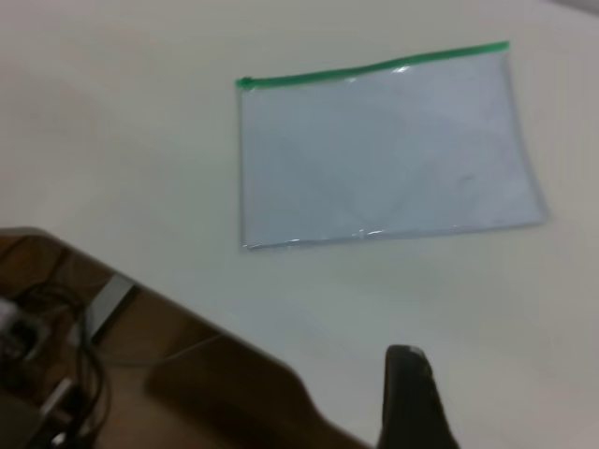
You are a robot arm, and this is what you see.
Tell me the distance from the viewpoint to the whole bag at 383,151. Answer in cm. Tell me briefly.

The depth is 60.4 centimetres.

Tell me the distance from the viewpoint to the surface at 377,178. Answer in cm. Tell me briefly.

The surface at 377,178 sits about 58.9 centimetres away.

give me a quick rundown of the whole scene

A flat, see-through pouch with a green edge sits on a white table. Past the table's edge at the lower left there's a brown floor with some dark cables, and a black gripper finger pokes in from the bottom. The image is a bit blurry.

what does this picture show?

A clear plastic pouch with a green strip along its top edge lies on a white tabletop, with a dark gripper finger at the bottom of the frame.

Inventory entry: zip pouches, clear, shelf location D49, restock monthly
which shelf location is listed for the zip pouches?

The listed shelf location is D49.

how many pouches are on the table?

There is one pouch on the table.

